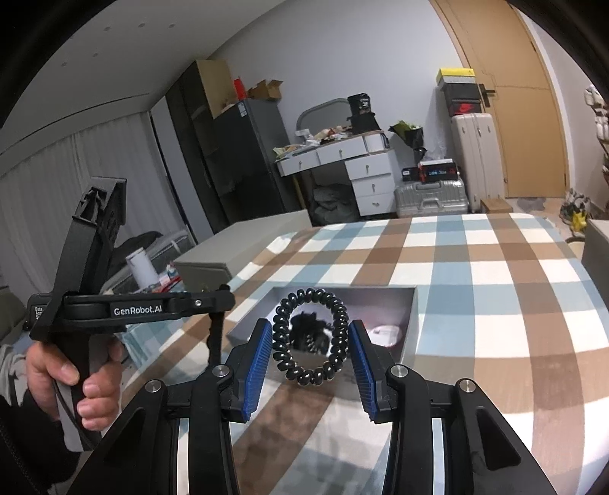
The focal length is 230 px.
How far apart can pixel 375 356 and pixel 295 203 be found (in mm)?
2204

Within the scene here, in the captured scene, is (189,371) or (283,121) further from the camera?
(283,121)

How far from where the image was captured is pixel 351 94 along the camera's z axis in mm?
1684

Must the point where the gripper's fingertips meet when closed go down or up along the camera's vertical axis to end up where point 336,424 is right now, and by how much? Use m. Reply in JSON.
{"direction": "down", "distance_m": 0.103}

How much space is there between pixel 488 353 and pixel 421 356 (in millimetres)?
73

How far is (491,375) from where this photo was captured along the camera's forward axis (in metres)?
0.150

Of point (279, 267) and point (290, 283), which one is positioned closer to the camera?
point (290, 283)

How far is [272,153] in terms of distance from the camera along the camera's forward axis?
1980 mm

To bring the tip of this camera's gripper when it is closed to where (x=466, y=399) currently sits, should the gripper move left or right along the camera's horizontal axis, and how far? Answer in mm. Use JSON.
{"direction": "right", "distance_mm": 50}

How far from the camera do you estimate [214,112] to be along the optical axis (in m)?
1.939

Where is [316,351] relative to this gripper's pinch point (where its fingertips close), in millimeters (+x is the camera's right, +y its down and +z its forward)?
(4, 51, 98)

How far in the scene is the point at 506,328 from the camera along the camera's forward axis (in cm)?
18.2

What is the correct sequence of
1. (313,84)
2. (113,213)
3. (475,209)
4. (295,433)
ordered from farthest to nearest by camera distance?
(313,84), (475,209), (295,433), (113,213)

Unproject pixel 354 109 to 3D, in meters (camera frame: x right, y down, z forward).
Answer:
(0.320, -1.146, 1.433)

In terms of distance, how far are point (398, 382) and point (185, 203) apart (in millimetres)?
3382

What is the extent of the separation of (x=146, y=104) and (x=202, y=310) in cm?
370.1

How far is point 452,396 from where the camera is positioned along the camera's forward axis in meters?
0.062

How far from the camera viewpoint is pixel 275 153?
6.573 ft

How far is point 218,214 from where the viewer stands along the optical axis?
2.684m

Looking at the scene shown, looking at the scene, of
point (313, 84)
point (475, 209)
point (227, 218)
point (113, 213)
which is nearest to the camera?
point (113, 213)

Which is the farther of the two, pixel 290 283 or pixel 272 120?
pixel 272 120

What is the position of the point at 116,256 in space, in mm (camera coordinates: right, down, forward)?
(-1889, -83, 1699)

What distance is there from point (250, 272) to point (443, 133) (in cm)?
194.1

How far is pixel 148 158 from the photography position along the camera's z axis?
2.614 meters

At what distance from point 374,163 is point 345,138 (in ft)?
0.929

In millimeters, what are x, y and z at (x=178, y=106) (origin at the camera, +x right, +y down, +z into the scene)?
(-1638, -1963, 2058)

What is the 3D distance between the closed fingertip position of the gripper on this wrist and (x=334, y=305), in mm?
19
